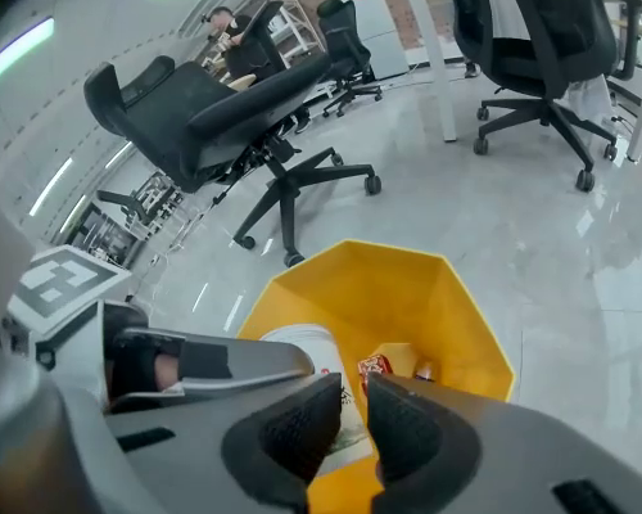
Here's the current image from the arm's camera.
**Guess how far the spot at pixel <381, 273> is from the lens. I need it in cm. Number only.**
19.9

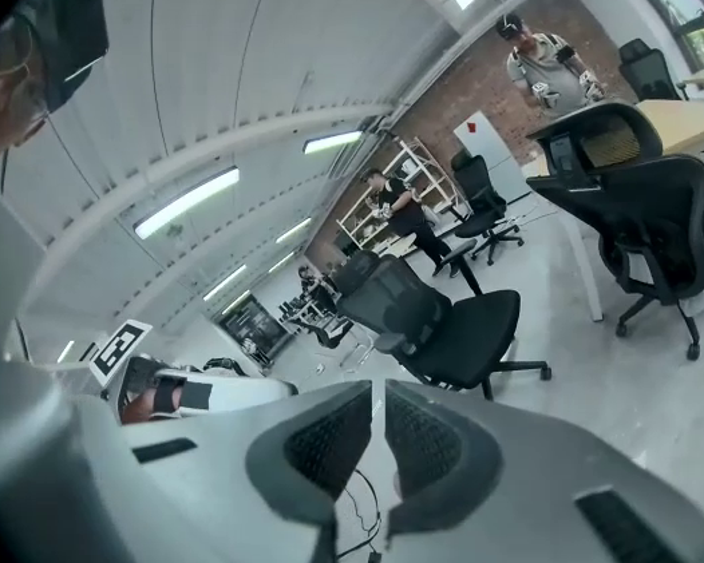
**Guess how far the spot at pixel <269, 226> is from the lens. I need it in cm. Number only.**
490.5

